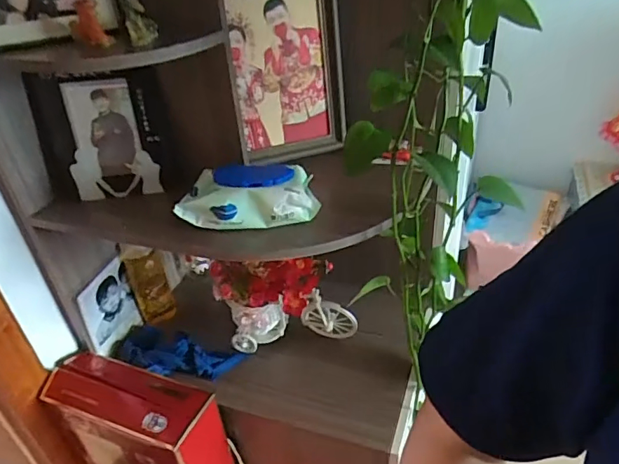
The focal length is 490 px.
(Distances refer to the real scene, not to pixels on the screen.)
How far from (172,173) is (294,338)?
16.81 inches

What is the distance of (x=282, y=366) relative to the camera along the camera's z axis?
3.166ft

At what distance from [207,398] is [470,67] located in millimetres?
652

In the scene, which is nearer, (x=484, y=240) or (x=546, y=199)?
(x=484, y=240)

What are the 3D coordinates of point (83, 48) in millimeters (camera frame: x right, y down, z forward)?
(-284, -230, 618)

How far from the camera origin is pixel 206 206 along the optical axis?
66.4cm

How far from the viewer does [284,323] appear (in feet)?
3.222

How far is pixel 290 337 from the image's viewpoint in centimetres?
102.1

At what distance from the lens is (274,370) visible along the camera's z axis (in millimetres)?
956

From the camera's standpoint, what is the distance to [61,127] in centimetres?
75.2

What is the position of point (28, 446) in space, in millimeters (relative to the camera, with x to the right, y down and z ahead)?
(-524, 400, 923)

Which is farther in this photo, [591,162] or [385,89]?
[591,162]

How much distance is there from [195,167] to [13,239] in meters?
0.310

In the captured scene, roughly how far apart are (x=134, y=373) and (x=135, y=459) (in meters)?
0.143

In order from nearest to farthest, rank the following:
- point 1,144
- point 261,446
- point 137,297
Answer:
point 1,144, point 261,446, point 137,297

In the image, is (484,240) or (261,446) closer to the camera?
(261,446)

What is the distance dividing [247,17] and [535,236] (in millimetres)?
1688

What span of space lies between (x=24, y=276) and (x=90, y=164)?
0.784 ft

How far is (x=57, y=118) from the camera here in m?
0.745

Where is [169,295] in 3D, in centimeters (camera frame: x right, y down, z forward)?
(-30.5, 13.8, 106.8)

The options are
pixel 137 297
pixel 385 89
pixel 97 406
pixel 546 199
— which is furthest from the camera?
pixel 546 199

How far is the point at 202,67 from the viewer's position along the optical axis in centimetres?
67.4

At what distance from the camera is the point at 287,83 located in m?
0.795
